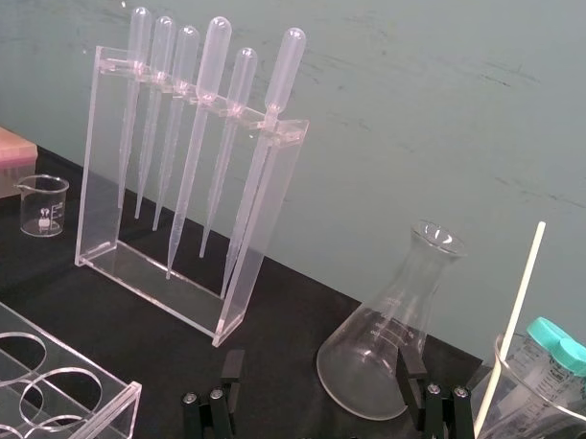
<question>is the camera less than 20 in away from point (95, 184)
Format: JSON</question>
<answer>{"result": true}</answer>
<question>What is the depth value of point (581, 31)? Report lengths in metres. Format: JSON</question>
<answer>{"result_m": 0.491}</answer>
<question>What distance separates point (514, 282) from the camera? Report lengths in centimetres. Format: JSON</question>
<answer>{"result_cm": 60.7}</answer>
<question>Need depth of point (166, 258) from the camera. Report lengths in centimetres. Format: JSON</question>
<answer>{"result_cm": 38.9}</answer>
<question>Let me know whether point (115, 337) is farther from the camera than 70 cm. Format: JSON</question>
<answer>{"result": false}</answer>
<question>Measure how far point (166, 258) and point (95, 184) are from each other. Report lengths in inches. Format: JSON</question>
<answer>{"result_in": 4.2}</answer>
